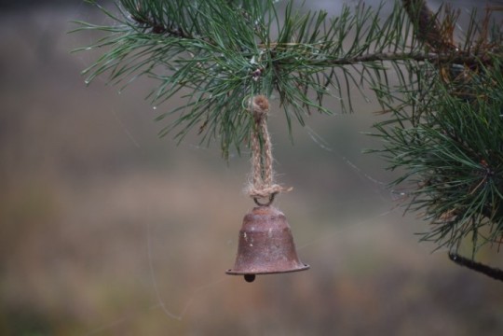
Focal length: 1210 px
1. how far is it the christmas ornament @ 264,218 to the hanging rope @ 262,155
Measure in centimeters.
4.5 centimeters.
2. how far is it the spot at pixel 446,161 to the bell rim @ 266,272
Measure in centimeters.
14.3 centimeters.
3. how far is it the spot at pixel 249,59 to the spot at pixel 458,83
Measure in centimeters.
15.6 centimeters.
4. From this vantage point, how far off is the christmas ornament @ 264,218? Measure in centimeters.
84.1 centimeters.
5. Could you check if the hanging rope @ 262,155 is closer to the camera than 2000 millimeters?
Yep.
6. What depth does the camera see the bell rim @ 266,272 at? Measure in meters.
0.818 meters.
